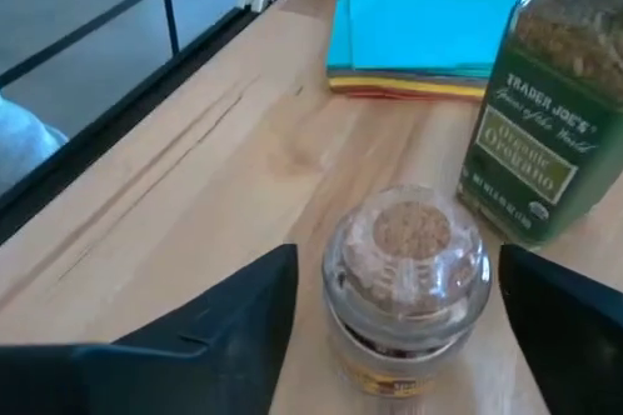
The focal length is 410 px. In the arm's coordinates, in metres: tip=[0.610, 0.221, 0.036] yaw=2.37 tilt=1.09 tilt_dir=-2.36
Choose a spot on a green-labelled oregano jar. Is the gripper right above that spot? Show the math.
Green-labelled oregano jar: at (556, 129)
Spot straight below the gripper: (401, 259)
Gap right in the image ≈ 0.044 m
Gap up in the image ≈ 0.031 m
Image right, in the arm's axes = (cos(yaw), sin(yaw)) = (cos(2.37), sin(2.37)) = (-0.717, 0.697)
Image up, in the arm's axes = (-sin(yaw), cos(yaw)) = (-0.697, -0.717)
Move = gap right * image right + gap up * image up = 0.044 * (-0.717, 0.697) + 0.031 * (-0.697, -0.717) = (-0.053, 0.008) m
Goal = tip + move = (0.610, 0.221) + (-0.053, 0.008) = (0.557, 0.229) m
Distance to move = sqrt((-0.053)^2 + 0.008^2) = 0.054 m
Lined up (within 0.02 m)? 0.054 >= 0.02, so no
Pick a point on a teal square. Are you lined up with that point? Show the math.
Teal square: at (437, 21)
Spot straight below the gripper: (401, 259)
Gap right in the image ≈ 0.032 m
Gap up in the image ≈ 0.165 m
Image right, in the arm's axes = (cos(yaw), sin(yaw)) = (cos(2.37), sin(2.37)) = (-0.717, 0.697)
Image up, in the arm's axes = (-sin(yaw), cos(yaw)) = (-0.697, -0.717)
Move = gap right * image right + gap up * image up = 0.032 * (-0.717, 0.697) + 0.165 * (-0.697, -0.717) = (-0.138, -0.096) m
Goal = tip + move = (0.610, 0.221) + (-0.138, -0.096) = (0.472, 0.125) m
Distance to move = sqrt((-0.138)^2 + (-0.096)^2) = 0.168 m
Lined up (within 0.02 m)? 0.168 >= 0.02, so no
